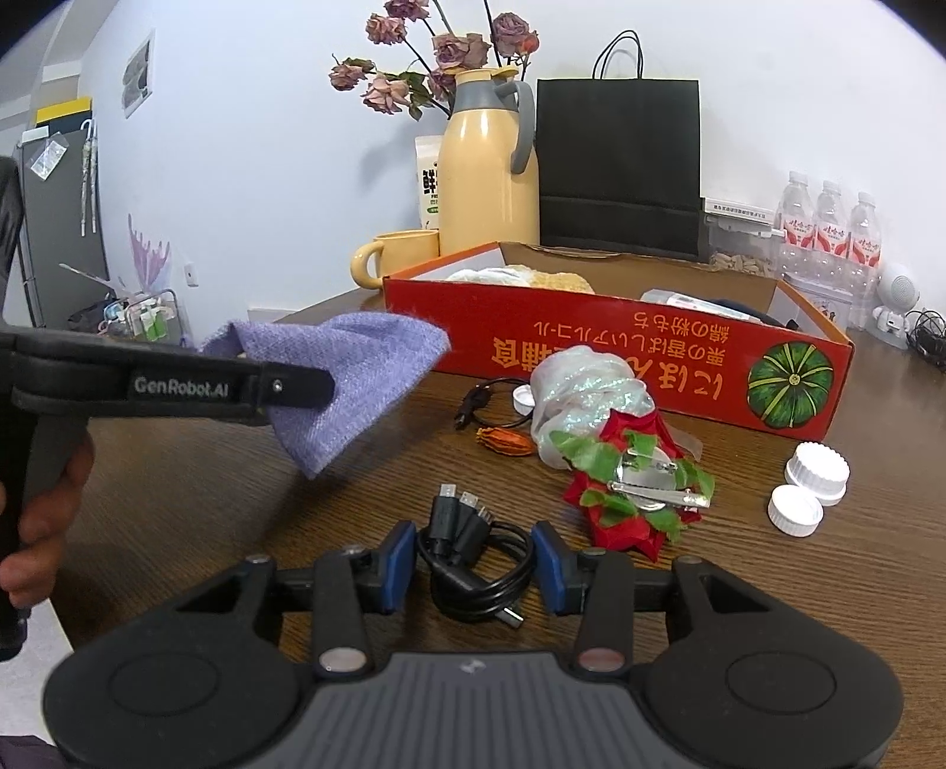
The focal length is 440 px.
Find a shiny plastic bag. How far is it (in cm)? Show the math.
Location: (579, 383)
Opposite edges: (531, 430), (629, 365)
Apparent span = √((629 − 531)² + (430 − 365)²) = 118 px
True span ≈ 5.7 cm
Distance = focal length × true span / apparent span = 440 × 5.7 / 118 = 21.3 cm
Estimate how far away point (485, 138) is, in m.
0.466
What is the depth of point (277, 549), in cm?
17.6
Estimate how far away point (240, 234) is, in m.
1.106
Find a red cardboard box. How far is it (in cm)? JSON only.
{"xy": [734, 372], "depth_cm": 23.1}
